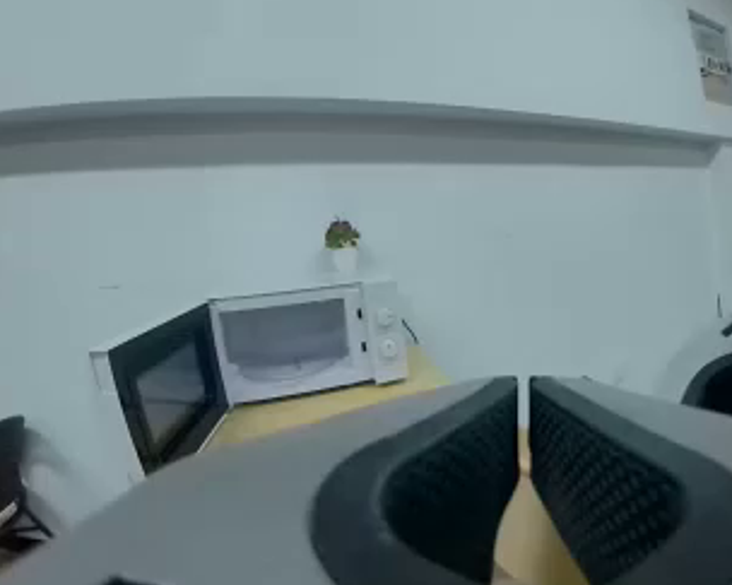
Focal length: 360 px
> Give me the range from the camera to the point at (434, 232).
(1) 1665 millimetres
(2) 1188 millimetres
2
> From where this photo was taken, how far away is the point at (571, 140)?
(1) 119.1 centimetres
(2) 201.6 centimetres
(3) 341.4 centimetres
1
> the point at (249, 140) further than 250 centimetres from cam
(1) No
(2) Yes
1
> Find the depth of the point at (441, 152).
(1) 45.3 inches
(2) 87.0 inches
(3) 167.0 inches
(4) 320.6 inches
1
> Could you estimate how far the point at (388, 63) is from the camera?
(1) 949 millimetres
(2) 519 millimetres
1
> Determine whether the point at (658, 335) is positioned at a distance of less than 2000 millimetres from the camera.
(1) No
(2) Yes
2
